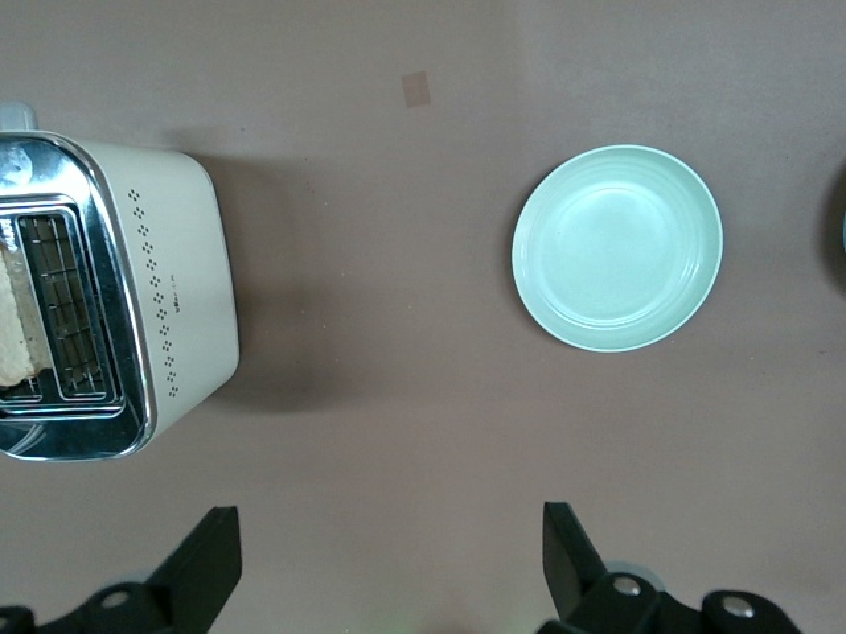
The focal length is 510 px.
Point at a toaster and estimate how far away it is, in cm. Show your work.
Pixel: (159, 291)
Edges: (119, 147), (119, 456)
Size in the image = 456 - 147 = 309 px
Physical size ≈ 24.1 cm
Depth = focal length × physical size / size in the image = 510 × 24.1 / 309 = 39.8 cm
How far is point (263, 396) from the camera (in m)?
0.577
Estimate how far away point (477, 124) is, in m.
0.492
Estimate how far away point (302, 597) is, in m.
0.644
